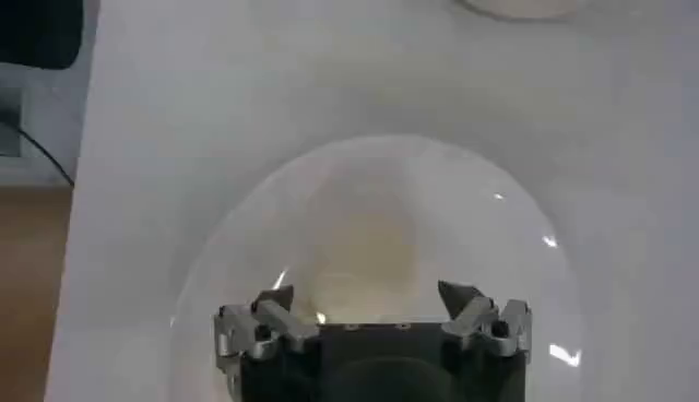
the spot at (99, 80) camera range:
23.4 cm.
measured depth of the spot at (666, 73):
35.6 cm.
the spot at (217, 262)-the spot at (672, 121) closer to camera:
The spot at (217, 262).
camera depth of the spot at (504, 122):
30.8 cm.
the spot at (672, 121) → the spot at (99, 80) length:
50.7 cm.
